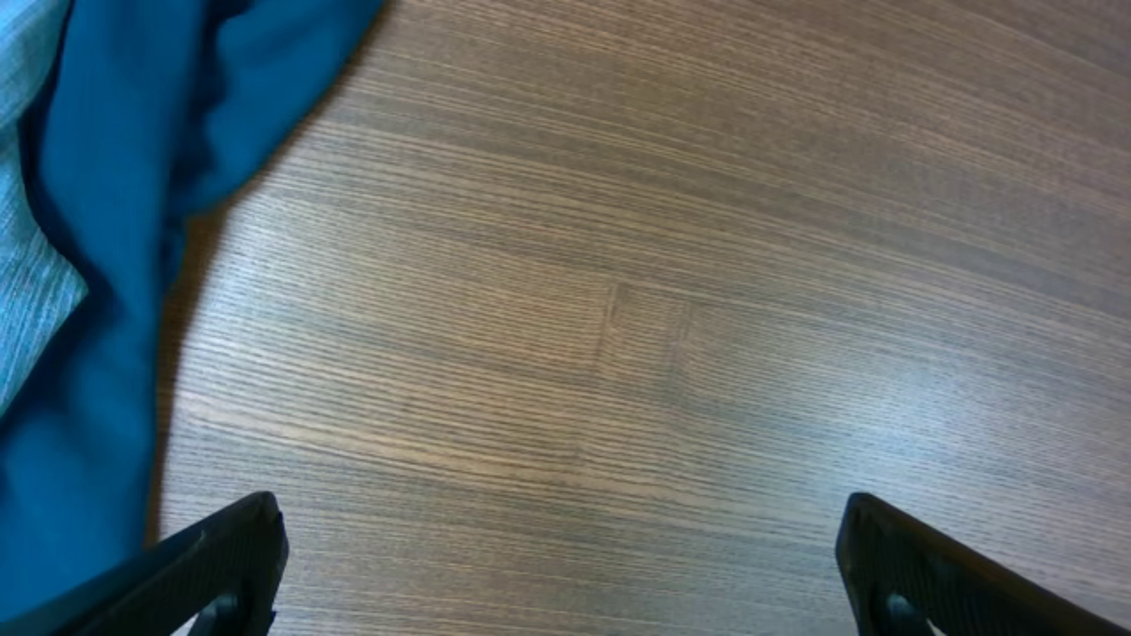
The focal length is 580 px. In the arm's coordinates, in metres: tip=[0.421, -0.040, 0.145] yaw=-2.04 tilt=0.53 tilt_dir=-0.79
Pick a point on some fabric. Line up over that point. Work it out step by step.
Fabric: pixel (41, 283)
Going straight down, the gripper lands at: (497, 413)
Gap right in the picture ~ -0.151 m
Gap up in the picture ~ 0.047 m
Picture right, in the arm's axes = (cos(yaw), sin(yaw)) = (cos(-2.04), sin(-2.04)) = (-0.452, -0.892)
Picture up, in the arm's axes = (-sin(yaw), cos(yaw)) = (0.892, -0.452)
Move = gap right * picture right + gap up * picture up = -0.151 * (-0.452, -0.892) + 0.047 * (0.892, -0.452) = (0.110, 0.113) m
New position = tip + move = (0.421, -0.040) + (0.110, 0.113) = (0.531, 0.073) m
Length of the move = sqrt(0.110**2 + 0.113**2) = 0.158 m
Lined up before the move (within 0.02 m)? 0.158 >= 0.02, so no
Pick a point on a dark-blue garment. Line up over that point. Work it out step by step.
Dark-blue garment: pixel (189, 78)
Going straight down, the gripper lands at: (497, 413)
Gap right in the picture ~ -0.115 m
Gap up in the picture ~ 0.125 m
Picture right, in the arm's axes = (cos(yaw), sin(yaw)) = (cos(-2.04), sin(-2.04)) = (-0.452, -0.892)
Picture up, in the arm's axes = (-sin(yaw), cos(yaw)) = (0.892, -0.452)
Move = gap right * picture right + gap up * picture up = -0.115 * (-0.452, -0.892) + 0.125 * (0.892, -0.452) = (0.163, 0.046) m
New position = tip + move = (0.421, -0.040) + (0.163, 0.046) = (0.584, 0.006) m
Length of the move = sqrt(0.163**2 + 0.046**2) = 0.169 m
Lined up before the move (within 0.02 m)? 0.169 >= 0.02, so no
